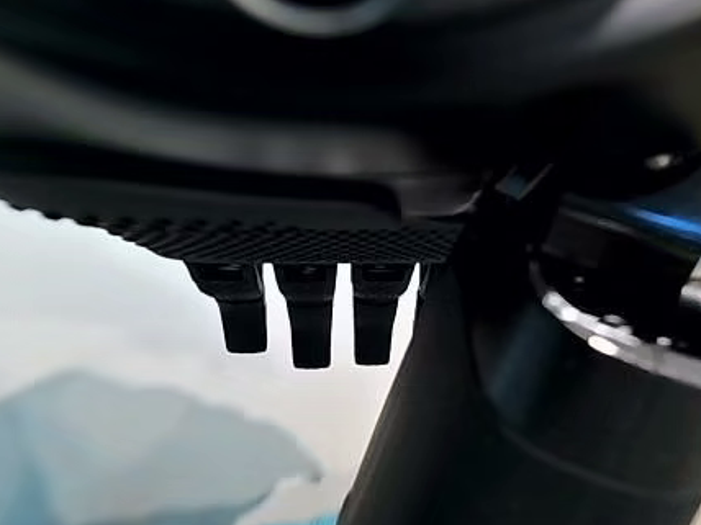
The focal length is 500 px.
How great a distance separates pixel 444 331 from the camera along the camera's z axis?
0.249 feet

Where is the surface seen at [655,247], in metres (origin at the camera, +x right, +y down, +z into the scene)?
(0.040, -0.002, 0.065)

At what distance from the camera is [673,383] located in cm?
5.8

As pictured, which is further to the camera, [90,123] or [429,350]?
[429,350]

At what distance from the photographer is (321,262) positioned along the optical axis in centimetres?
9.3

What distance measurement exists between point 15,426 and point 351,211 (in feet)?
0.41

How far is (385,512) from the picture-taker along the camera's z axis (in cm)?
8.3

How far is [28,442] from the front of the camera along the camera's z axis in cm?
13.4

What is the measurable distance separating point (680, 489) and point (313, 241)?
0.211 feet

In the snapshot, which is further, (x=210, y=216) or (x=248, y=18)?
(x=210, y=216)

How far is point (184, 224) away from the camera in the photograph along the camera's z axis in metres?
0.07

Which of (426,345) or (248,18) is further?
(426,345)

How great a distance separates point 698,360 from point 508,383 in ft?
0.08

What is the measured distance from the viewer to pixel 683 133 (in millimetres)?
60

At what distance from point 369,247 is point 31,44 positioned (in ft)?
0.16

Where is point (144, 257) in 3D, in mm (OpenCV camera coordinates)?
(-76, -1, 189)

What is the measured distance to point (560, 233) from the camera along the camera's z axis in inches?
2.66

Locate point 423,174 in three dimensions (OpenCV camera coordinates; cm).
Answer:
(0.9, -1.1, 6.4)

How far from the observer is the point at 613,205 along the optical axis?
66 millimetres

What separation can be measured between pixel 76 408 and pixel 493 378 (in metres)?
0.13
